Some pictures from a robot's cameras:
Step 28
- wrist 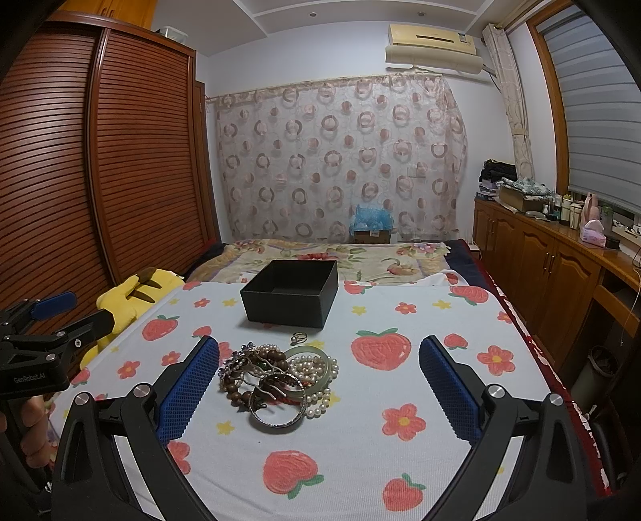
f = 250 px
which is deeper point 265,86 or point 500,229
point 265,86
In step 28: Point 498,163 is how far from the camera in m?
1.53 metres
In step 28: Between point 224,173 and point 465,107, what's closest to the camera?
point 465,107
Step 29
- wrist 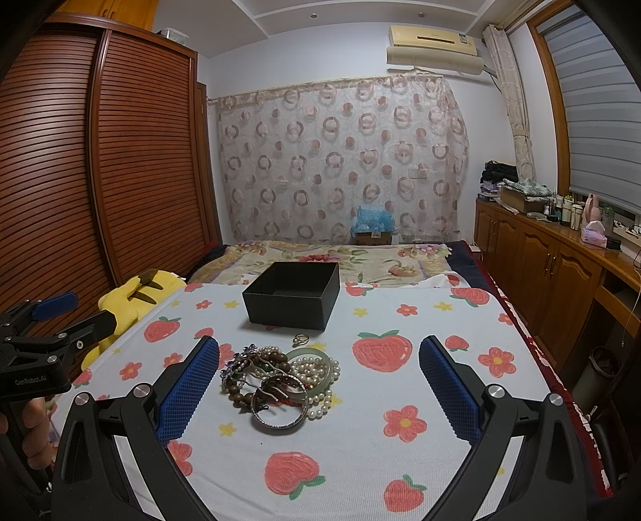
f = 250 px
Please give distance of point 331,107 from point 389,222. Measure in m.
1.15 metres
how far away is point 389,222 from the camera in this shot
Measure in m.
2.05 metres
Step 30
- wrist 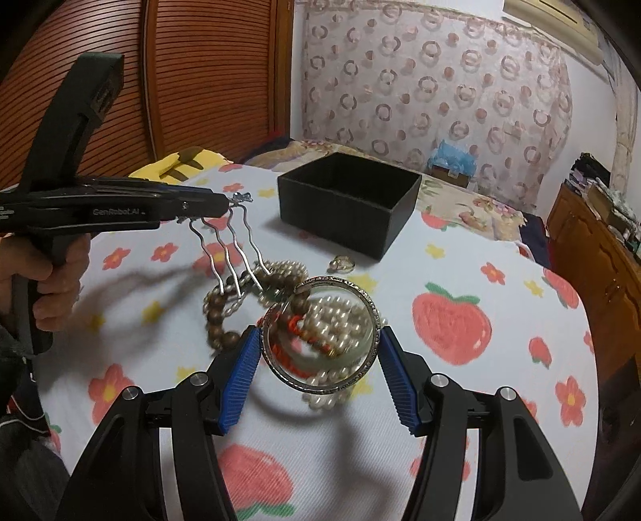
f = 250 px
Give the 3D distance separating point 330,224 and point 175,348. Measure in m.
0.18 metres
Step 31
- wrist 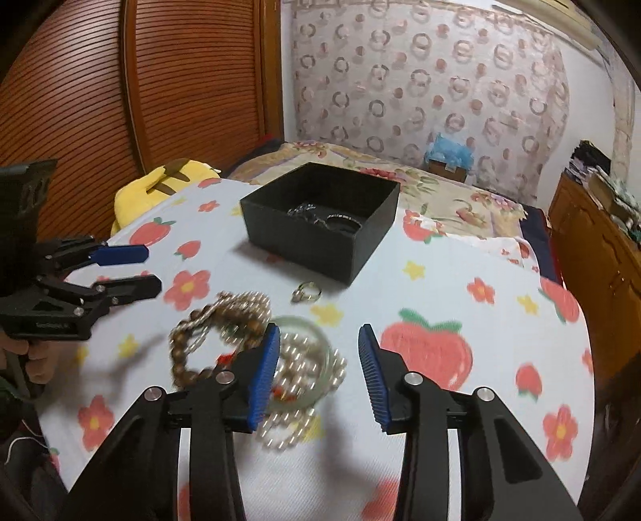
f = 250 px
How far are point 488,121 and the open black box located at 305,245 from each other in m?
1.99 metres
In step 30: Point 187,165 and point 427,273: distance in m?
0.71 metres
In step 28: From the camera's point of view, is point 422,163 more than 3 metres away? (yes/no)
no
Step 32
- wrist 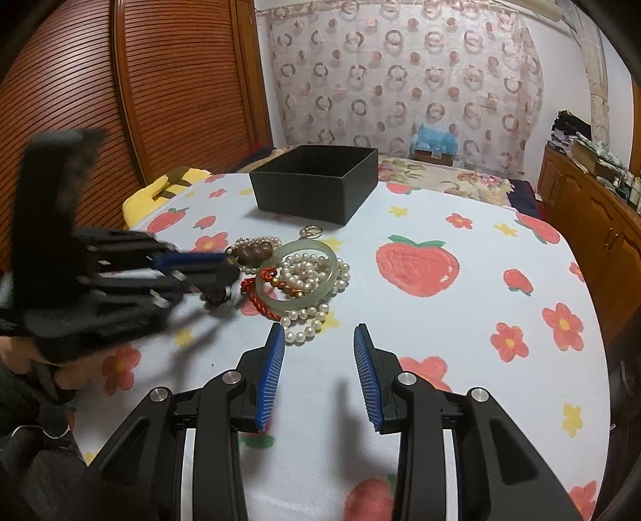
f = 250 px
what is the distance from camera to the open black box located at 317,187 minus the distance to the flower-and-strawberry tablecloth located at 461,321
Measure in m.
0.09 metres
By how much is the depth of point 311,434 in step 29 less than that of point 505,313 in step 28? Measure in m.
0.12 metres
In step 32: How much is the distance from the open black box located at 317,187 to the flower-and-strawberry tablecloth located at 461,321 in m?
0.19 metres
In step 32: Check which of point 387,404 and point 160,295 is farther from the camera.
point 160,295
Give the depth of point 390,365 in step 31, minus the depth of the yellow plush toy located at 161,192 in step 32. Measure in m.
-0.56 metres
